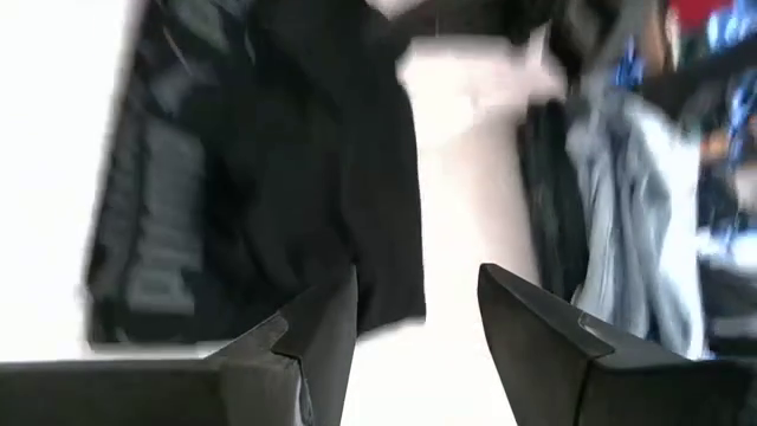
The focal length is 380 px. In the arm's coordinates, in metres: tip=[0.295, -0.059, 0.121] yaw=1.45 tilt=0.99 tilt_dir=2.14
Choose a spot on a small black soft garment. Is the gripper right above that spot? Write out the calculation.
Small black soft garment: pixel (230, 124)
Where the gripper would land: (222, 289)
Error right in the picture: about -0.007 m (as if seen from straight overhead; perspective puts the point's pixel right of the landing spot)
Error up in the picture: about 0.080 m
Picture right, in the arm's axes = (cos(yaw), sin(yaw)) = (cos(1.45), sin(1.45)) = (0.121, 0.993)
Picture up, in the arm's axes = (-sin(yaw), cos(yaw)) = (-0.993, 0.121)
Move = error right * picture right + error up * picture up = -0.007 * (0.121, 0.993) + 0.080 * (-0.993, 0.121) = (-0.080, 0.003) m
Goal = tip + move = (0.295, -0.059) + (-0.080, 0.003) = (0.215, -0.056) m
Length of the move = sqrt((-0.080)^2 + 0.003^2) = 0.080 m
Lined up (within 0.02 m)? 0.080 >= 0.02, so no
